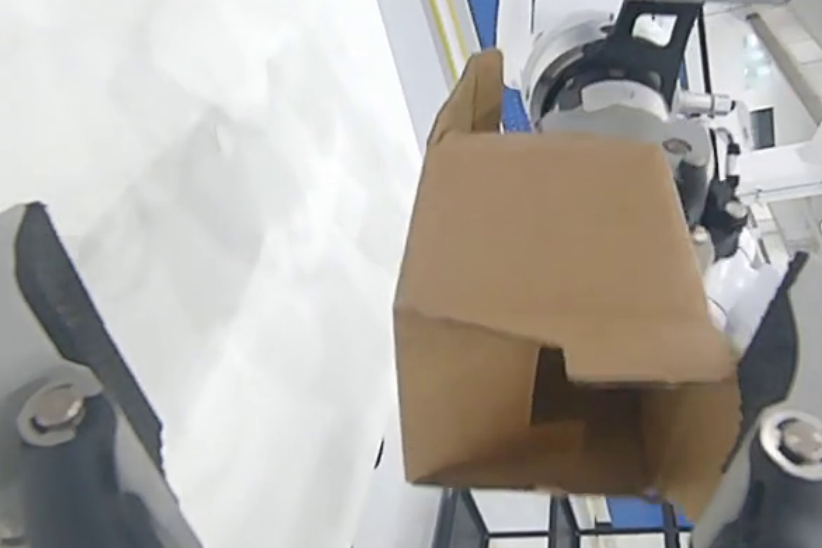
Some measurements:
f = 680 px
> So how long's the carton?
11.3cm
